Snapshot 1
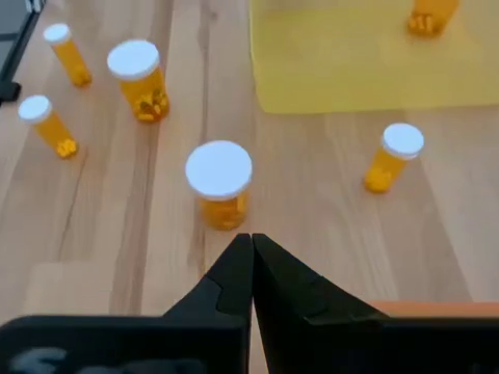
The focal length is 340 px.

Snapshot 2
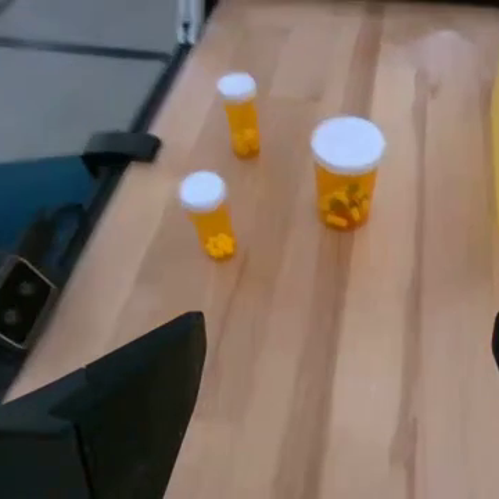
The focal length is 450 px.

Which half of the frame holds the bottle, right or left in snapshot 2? right
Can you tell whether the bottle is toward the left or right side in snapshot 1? left
